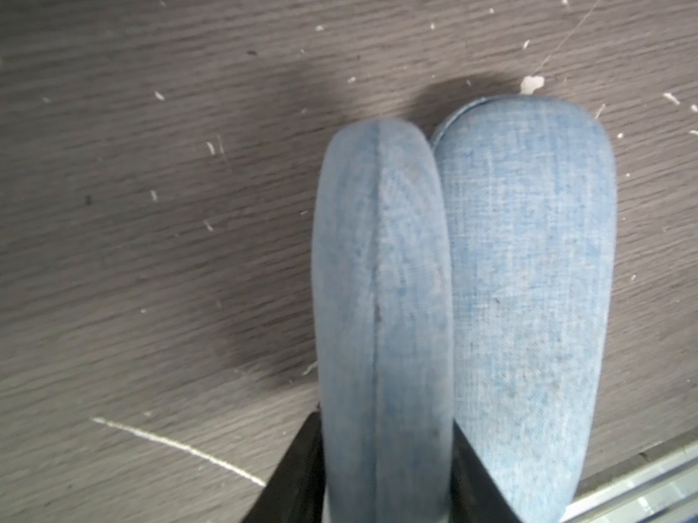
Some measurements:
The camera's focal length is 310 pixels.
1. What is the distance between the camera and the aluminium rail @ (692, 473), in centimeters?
Depth: 17.4 cm.
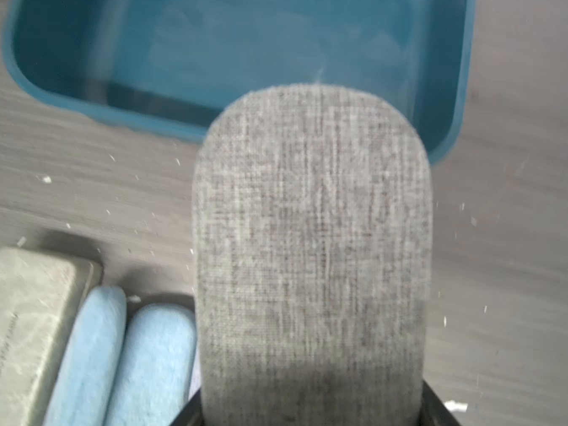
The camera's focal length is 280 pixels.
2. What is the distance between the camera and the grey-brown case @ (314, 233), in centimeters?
Depth: 6.2 cm.
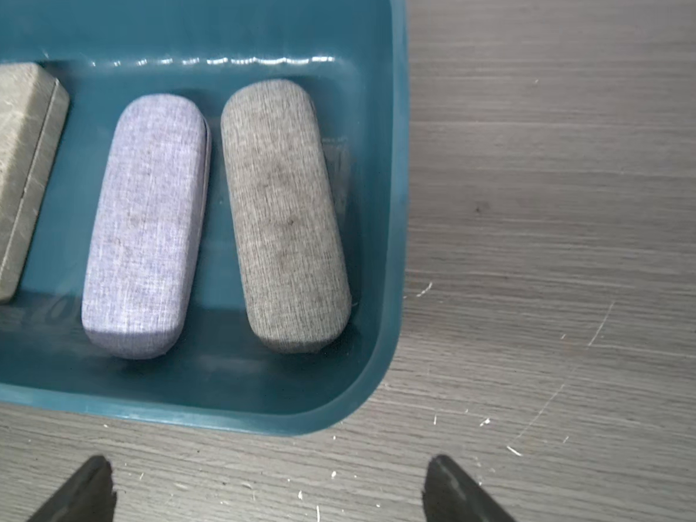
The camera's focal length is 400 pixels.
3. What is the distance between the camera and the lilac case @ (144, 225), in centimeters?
Depth: 21.0 cm.
